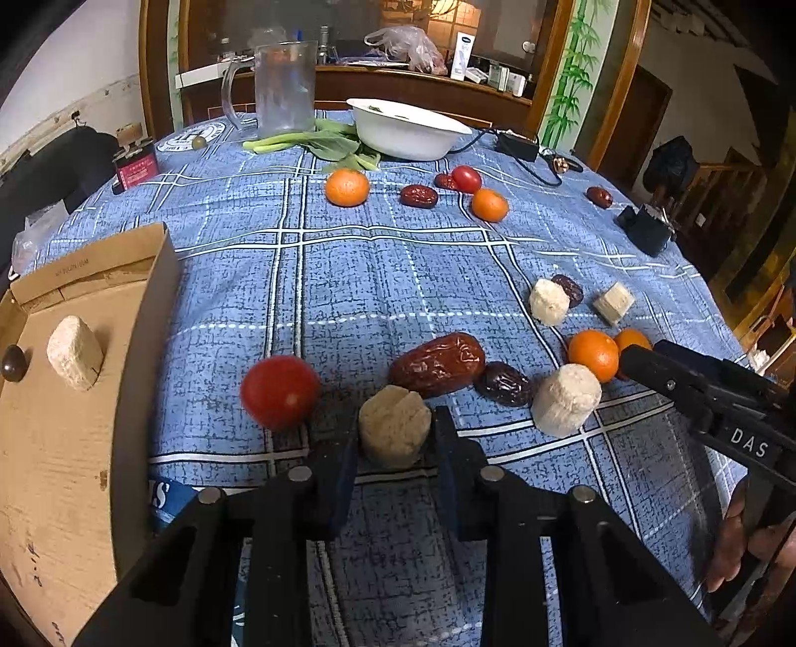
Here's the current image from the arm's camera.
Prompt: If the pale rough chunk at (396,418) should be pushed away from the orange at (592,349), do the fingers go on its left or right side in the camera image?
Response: right

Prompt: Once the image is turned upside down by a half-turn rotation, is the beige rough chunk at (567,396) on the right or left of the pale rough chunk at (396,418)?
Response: left

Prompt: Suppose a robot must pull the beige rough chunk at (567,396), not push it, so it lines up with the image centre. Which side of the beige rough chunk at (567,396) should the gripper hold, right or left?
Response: left

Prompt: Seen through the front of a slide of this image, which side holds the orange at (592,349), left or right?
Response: right

